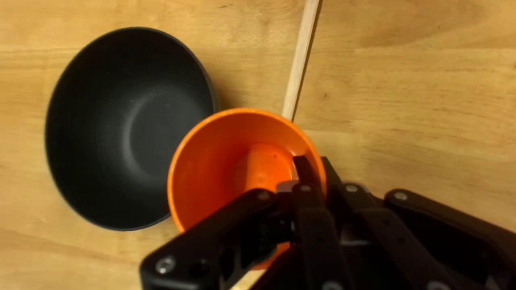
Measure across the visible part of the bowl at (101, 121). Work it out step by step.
Physical size ≈ 16.8 cm
Edges: (82, 216), (165, 33)
Apparent size = √((165 - 82)² + (216 - 33)²) = 201 px
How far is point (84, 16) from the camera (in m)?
0.353
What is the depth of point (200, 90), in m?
0.286
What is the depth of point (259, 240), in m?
0.122
